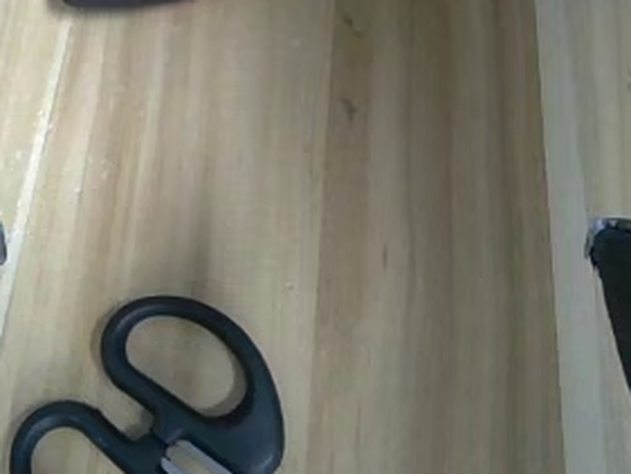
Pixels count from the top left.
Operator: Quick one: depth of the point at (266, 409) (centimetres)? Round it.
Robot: 21
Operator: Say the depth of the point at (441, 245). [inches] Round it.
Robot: 9
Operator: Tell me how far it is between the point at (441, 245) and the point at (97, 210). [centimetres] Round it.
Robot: 9
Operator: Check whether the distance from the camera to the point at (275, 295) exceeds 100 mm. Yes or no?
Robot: Yes.
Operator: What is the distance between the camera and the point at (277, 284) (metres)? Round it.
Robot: 0.22
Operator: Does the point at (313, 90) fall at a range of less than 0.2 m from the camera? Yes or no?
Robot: No.
